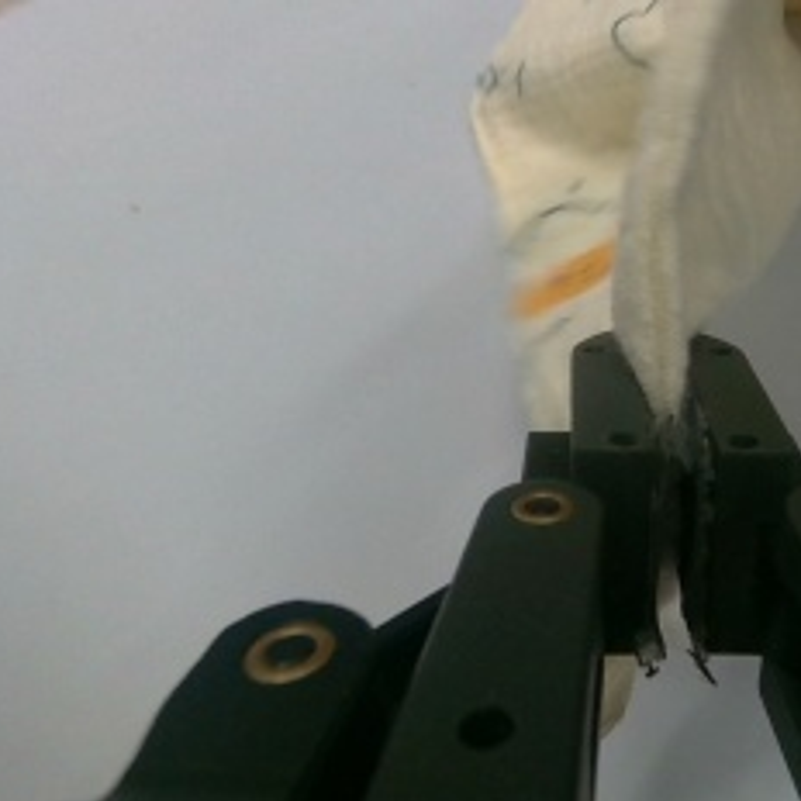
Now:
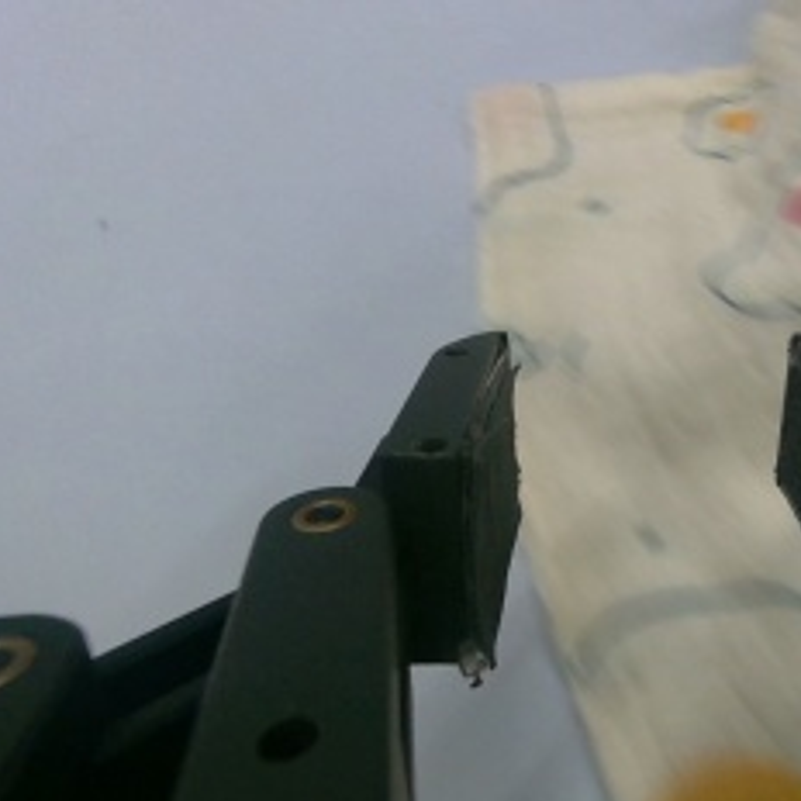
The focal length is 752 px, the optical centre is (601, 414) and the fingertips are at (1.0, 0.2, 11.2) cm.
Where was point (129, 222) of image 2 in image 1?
[156, 204]
